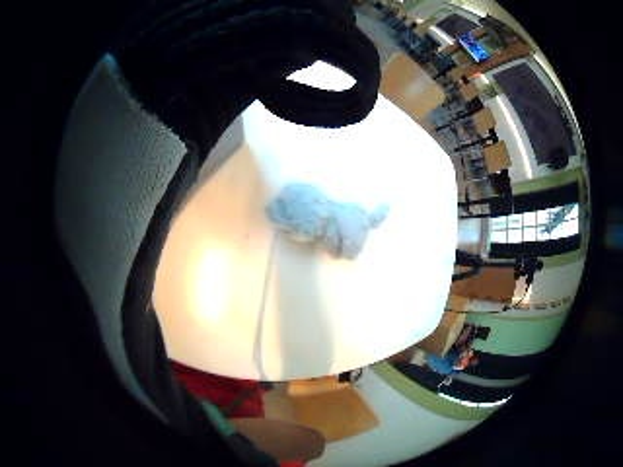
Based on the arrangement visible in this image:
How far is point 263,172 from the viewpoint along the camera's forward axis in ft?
0.752

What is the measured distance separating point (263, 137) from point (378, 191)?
0.830ft

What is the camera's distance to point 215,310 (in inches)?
7.46

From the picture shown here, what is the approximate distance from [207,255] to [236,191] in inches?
4.46

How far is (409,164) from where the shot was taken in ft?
1.120

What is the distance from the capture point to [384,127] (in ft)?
1.040

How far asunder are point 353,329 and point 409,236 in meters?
0.257

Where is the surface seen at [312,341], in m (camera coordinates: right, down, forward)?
(-0.008, 0.226, 0.235)

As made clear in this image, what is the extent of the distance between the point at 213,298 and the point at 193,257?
0.073 metres

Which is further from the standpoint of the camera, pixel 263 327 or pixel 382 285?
pixel 382 285

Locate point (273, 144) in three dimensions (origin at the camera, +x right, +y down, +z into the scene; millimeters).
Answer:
(-76, -142, 235)

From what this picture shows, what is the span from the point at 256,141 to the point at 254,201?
0.111 metres

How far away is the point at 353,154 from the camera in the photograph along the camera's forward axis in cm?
28.1

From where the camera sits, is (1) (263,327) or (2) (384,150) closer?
(1) (263,327)

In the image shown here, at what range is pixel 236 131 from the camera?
19.0 centimetres

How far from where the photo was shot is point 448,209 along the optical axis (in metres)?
0.416

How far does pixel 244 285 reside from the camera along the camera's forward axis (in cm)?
20.9

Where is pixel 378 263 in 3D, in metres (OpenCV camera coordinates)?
(0.131, 0.083, 0.291)

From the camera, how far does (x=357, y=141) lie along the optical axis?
28.7 centimetres

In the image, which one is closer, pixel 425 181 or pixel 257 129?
pixel 257 129

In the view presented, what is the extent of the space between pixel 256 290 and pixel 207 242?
110 mm
